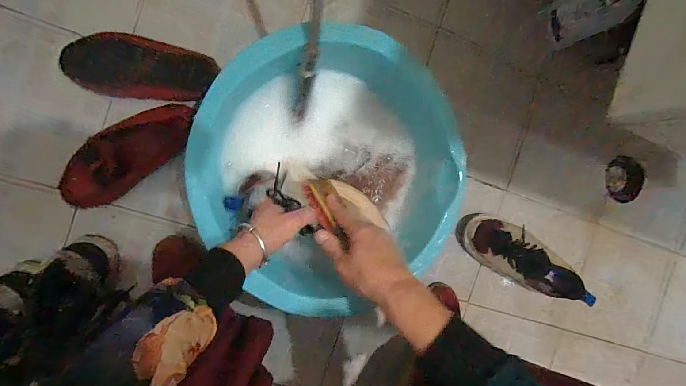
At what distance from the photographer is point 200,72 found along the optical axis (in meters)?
0.51

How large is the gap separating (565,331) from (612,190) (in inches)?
13.87

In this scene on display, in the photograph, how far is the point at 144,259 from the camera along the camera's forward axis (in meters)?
0.53

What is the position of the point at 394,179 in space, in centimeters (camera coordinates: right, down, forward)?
(9.0, -2.5, 53.8)

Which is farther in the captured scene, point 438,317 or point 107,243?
point 107,243

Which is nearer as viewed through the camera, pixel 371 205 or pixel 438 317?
pixel 438 317

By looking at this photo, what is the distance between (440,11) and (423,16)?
3.5 cm

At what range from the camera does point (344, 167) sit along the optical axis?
1.744 ft

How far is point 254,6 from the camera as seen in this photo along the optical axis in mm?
546

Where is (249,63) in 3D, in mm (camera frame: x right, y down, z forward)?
(-122, -170, 398)

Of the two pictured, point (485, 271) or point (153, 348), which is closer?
point (153, 348)

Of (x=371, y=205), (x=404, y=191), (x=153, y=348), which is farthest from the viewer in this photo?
(x=404, y=191)

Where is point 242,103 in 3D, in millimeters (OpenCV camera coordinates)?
(-137, -122, 416)

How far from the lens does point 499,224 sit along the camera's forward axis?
59.4 centimetres

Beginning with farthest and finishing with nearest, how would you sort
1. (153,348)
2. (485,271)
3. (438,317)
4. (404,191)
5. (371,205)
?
(485,271) > (404,191) > (371,205) > (438,317) > (153,348)

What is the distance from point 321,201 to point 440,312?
20.9cm

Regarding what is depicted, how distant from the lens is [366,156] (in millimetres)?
535

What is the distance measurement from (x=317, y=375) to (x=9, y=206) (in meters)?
0.69

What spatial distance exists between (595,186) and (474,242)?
334 millimetres

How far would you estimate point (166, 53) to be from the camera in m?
0.49

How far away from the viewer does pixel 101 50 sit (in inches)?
18.33

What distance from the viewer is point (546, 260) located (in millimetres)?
599

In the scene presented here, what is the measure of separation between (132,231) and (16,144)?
295 mm
